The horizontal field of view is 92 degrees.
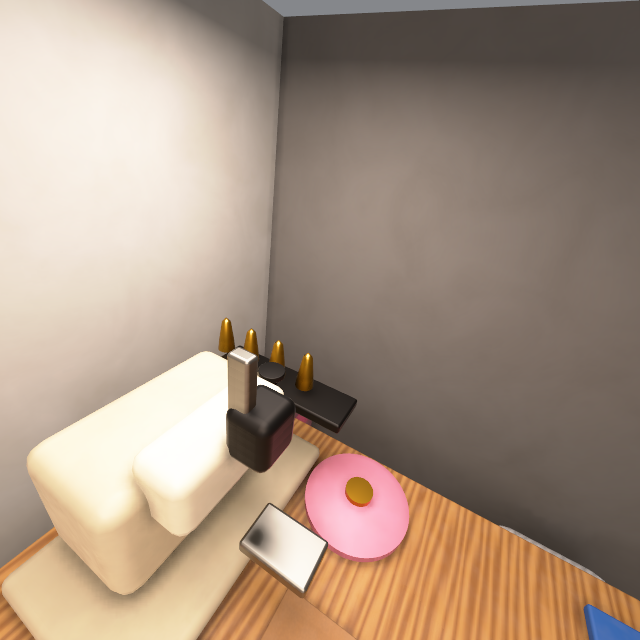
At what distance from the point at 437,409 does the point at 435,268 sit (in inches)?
32.26

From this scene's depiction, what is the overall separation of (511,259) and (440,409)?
89.4cm

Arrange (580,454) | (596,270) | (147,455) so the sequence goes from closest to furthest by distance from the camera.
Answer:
(147,455), (596,270), (580,454)

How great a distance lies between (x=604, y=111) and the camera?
1043mm

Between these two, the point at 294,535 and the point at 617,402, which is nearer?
the point at 294,535

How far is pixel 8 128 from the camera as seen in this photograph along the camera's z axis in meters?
0.770

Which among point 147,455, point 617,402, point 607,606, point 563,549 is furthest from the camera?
point 563,549

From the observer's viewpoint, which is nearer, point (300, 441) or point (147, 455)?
point (147, 455)

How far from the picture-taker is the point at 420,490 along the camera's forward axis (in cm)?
120.9

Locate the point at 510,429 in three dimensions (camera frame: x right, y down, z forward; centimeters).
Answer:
(99.3, 57.1, 159.8)

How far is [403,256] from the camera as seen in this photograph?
5.056 feet

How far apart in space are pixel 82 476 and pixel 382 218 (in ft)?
4.792

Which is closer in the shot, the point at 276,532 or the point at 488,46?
the point at 276,532

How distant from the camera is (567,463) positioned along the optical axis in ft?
4.991

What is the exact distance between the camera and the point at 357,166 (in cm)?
149.1

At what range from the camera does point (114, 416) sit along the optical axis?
82.0 cm

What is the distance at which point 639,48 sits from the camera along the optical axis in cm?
96.0

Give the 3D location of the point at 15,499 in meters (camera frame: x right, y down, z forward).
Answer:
(-1.071, 0.632, 1.079)

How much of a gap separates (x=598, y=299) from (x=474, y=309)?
448 mm

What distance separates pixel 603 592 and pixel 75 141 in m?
2.139

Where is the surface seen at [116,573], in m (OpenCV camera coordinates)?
(-0.464, 0.579, 0.700)

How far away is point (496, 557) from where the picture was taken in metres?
1.030

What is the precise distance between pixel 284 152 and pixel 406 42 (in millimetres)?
712
